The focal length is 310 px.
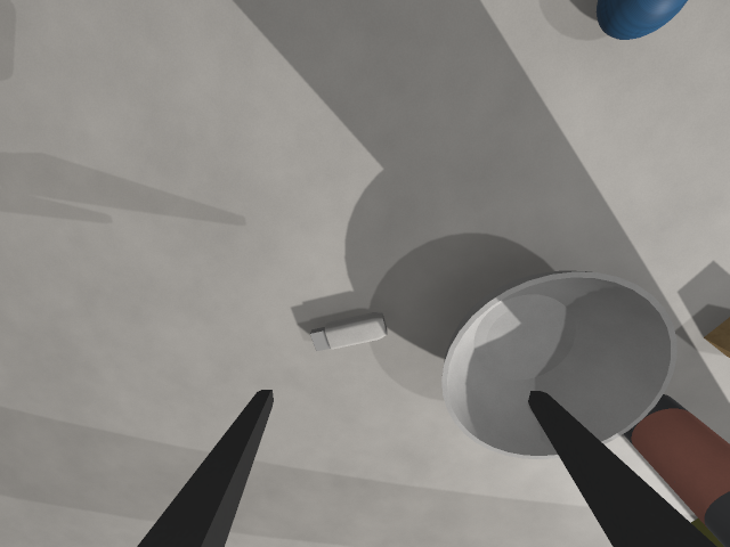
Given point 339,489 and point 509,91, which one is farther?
point 339,489

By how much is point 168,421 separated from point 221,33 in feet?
0.896

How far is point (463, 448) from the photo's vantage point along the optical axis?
251mm

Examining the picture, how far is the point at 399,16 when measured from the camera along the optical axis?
0.505 ft

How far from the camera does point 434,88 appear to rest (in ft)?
0.538

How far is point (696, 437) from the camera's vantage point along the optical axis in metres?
0.191

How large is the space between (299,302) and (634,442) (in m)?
0.256

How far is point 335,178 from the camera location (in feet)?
0.595

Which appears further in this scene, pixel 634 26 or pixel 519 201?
pixel 519 201

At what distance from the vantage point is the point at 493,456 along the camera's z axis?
0.828ft

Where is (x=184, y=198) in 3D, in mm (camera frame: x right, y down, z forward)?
(-110, -45, 188)

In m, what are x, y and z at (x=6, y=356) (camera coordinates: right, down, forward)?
(-0.270, 0.062, 0.233)

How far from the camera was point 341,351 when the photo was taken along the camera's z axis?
0.222m

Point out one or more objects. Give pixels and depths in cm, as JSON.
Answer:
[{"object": "plug", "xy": [349, 332], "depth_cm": 20.2}, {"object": "bottle", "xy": [688, 462], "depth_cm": 18.5}]

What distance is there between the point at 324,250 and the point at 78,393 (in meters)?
0.233

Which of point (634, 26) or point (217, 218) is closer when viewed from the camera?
point (634, 26)

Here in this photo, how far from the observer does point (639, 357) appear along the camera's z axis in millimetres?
182

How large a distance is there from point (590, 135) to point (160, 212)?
25.4 centimetres
